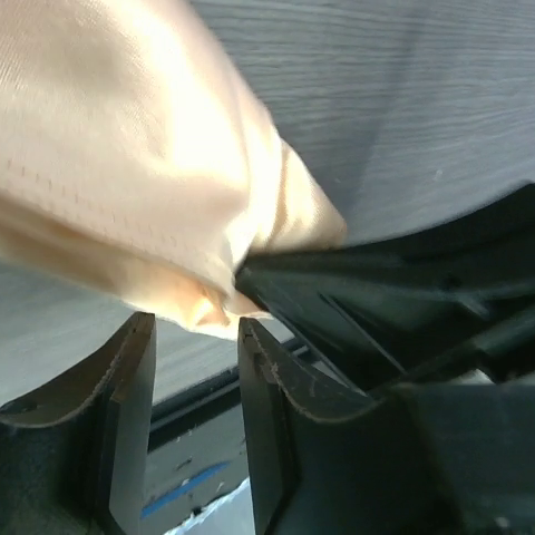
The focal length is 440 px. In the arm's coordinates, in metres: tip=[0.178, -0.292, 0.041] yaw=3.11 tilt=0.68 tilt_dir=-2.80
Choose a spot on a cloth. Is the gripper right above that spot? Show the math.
Cloth: at (86, 142)
Spot straight below the gripper: (171, 301)
Gap right in the picture: about -0.022 m
Gap up in the picture: about 0.063 m
Picture right, in the arm's axes = (cos(yaw), sin(yaw)) = (cos(3.11), sin(3.11)) = (-1.000, 0.032)
Picture up, in the arm's axes = (-sin(yaw), cos(yaw)) = (-0.032, -1.000)
Move = gap right * picture right + gap up * picture up = -0.022 * (-1.000, 0.032) + 0.063 * (-0.032, -1.000) = (0.020, -0.064) m
Goal = tip + move = (0.178, -0.292) + (0.020, -0.064) = (0.198, -0.356) m
Distance to move = sqrt(0.020^2 + (-0.064)^2) = 0.067 m
Lined up (within 0.02 m)? 0.067 >= 0.02, so no
